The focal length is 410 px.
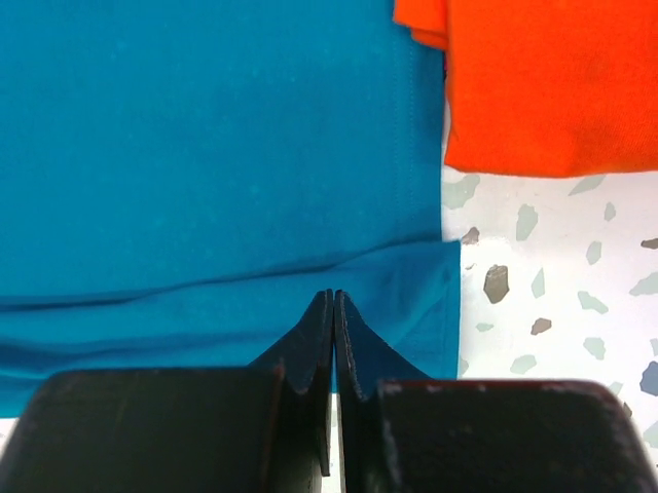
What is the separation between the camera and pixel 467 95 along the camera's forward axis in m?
0.136

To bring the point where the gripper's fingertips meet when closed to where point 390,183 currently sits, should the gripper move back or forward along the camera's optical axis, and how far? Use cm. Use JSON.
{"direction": "forward", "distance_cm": 3.4}

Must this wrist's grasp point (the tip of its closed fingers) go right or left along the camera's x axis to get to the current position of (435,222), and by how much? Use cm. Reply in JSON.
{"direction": "right", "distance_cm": 4.7}

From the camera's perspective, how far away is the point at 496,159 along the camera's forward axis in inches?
5.58

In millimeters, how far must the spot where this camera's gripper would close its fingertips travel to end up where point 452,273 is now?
68

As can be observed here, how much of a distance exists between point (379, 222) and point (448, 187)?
3.5 centimetres

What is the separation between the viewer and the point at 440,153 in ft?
0.586

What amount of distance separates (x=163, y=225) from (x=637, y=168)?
19.3 cm

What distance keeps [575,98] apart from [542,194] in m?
0.068

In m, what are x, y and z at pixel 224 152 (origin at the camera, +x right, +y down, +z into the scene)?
(-0.051, -0.046, 0.183)

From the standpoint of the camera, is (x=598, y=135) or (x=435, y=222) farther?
(x=435, y=222)

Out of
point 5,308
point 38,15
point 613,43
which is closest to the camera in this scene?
point 613,43

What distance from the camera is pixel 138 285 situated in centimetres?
20.6

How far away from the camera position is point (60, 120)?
18.2 centimetres

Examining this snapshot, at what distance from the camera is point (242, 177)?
186 mm

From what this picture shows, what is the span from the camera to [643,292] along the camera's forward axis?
0.643 ft

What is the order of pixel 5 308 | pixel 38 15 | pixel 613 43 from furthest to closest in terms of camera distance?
1. pixel 5 308
2. pixel 38 15
3. pixel 613 43

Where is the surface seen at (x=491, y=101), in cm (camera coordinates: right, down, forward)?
(5.1, -5.0, 13.3)

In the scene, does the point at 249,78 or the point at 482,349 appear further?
the point at 482,349

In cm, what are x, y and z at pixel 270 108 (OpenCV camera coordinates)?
(-2.9, -6.3, 17.6)

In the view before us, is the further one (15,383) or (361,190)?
(15,383)

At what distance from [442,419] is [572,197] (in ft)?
0.608

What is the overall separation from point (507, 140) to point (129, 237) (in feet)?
0.572

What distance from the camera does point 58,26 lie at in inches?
6.66

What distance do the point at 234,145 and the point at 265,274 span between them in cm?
6.3

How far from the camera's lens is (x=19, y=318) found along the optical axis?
208mm

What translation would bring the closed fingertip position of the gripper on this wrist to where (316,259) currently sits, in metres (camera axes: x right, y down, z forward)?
(-0.009, -0.015, 0.048)
